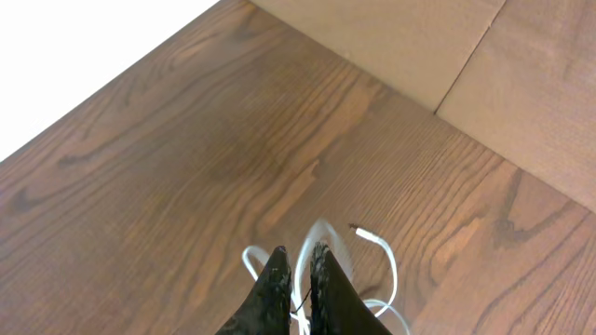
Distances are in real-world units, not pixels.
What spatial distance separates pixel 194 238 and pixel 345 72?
320 millimetres

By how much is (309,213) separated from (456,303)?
185 mm

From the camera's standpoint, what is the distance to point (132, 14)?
17.60 inches

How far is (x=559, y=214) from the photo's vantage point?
34.9 centimetres

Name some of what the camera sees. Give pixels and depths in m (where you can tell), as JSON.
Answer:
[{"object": "lighter floor panel", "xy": [521, 84], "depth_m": 0.303}, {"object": "white cable", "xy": [392, 261]}]

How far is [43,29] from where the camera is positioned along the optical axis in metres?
0.375

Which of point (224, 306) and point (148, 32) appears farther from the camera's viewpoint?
point (148, 32)

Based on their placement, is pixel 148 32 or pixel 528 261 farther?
pixel 148 32

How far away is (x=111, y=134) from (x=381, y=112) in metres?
0.391

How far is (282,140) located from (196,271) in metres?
0.196

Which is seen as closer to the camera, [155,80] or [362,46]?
[362,46]

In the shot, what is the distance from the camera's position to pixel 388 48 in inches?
15.58

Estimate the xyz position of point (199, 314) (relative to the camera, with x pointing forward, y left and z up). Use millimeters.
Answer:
(329, 105, -163)

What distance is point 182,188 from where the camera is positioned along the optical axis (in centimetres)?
39.5

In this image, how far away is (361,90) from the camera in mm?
442

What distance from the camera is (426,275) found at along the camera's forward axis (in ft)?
1.086

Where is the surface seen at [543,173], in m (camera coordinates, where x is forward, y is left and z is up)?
(0.359, -0.298, -0.009)

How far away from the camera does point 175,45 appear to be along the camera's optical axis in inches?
19.94
